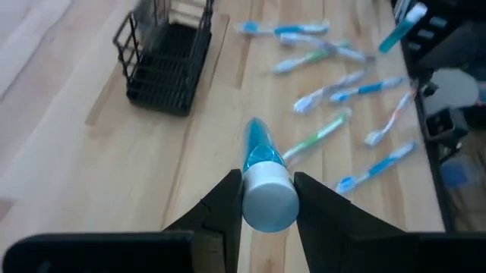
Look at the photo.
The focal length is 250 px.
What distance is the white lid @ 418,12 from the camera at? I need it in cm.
That's 39 cm.

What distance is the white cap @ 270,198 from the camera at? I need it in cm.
That's 9 cm.

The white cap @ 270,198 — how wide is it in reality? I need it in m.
My estimate is 0.02 m.

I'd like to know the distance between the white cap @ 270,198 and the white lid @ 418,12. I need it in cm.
Around 46 cm, point to point.

